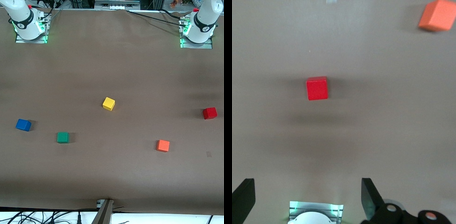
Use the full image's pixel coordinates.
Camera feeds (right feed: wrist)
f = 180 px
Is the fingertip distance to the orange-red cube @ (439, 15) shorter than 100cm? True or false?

true

